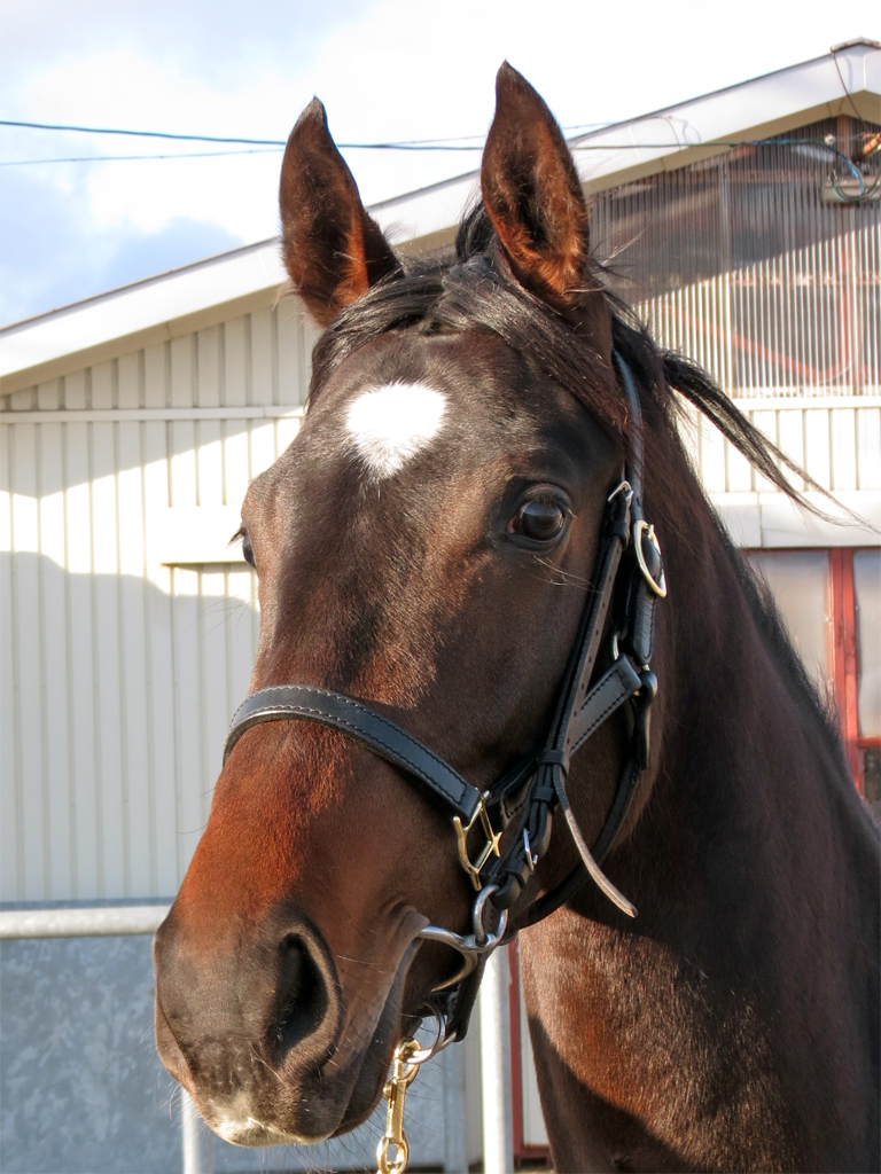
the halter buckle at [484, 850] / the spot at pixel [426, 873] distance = 5.0 cm
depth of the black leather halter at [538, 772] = 90.2 cm
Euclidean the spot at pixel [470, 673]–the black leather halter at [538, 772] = 8.6 cm
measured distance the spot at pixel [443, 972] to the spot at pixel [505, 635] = 21.6 cm
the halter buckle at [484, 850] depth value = 87.6 cm
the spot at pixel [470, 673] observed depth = 86.9 cm
